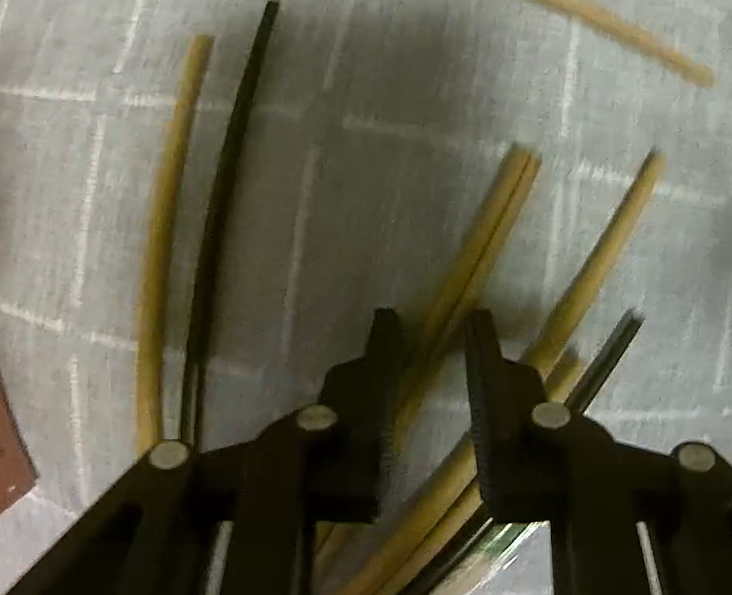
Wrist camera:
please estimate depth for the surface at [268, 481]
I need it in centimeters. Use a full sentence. The camera sees the surface at [268, 481] at a depth of 7.1 cm.
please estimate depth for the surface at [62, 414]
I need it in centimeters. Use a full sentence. The camera sees the surface at [62, 414] at a depth of 13.7 cm.
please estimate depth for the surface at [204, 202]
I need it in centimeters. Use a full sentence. The camera sees the surface at [204, 202] at a depth of 12.8 cm.
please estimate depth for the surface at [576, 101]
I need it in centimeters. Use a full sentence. The camera sees the surface at [576, 101] at a depth of 12.3 cm.
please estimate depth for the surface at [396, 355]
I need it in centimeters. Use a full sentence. The camera sees the surface at [396, 355] at a depth of 10.7 cm.
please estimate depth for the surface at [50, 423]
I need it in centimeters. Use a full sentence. The camera sees the surface at [50, 423] at a depth of 13.7 cm.
